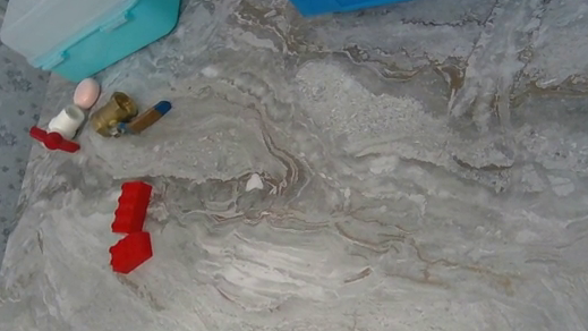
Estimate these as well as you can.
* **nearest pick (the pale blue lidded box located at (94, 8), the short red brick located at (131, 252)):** short red brick
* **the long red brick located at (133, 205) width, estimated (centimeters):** 3.5
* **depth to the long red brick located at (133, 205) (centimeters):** 51.3
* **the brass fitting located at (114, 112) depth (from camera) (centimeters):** 58.3
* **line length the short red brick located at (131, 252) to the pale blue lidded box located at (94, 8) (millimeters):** 330
